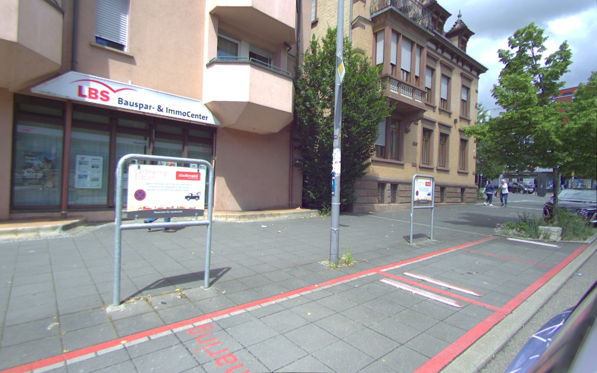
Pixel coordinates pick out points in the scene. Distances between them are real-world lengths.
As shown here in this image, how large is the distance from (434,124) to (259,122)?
1166 cm

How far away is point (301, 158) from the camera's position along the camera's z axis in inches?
509

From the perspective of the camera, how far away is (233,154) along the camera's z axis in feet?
35.3

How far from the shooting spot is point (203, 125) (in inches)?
395

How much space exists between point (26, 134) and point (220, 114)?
484 cm

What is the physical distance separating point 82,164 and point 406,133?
13.7 meters

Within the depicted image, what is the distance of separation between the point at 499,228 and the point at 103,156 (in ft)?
38.7

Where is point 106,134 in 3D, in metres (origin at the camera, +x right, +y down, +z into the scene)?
(-5.29, -1.31, 8.68)

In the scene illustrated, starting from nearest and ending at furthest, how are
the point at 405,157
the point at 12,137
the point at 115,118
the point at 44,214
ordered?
the point at 12,137 < the point at 44,214 < the point at 115,118 < the point at 405,157

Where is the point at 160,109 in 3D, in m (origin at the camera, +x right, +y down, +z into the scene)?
(-3.70, -1.96, 8.51)

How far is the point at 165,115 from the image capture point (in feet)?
29.5

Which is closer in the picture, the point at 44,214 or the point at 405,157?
the point at 44,214

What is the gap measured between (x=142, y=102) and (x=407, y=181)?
12484mm

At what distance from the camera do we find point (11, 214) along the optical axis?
23.0ft

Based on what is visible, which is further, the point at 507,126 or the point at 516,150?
the point at 516,150

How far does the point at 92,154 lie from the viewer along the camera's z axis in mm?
8485

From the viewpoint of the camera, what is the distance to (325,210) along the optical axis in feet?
42.1

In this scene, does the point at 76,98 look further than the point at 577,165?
No

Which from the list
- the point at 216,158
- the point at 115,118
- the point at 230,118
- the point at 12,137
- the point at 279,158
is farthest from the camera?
the point at 279,158

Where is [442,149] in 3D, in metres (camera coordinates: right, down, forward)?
(8.91, -1.92, 18.61)

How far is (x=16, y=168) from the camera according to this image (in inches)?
292

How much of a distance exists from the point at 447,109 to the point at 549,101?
328 inches

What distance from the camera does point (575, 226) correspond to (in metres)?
9.07
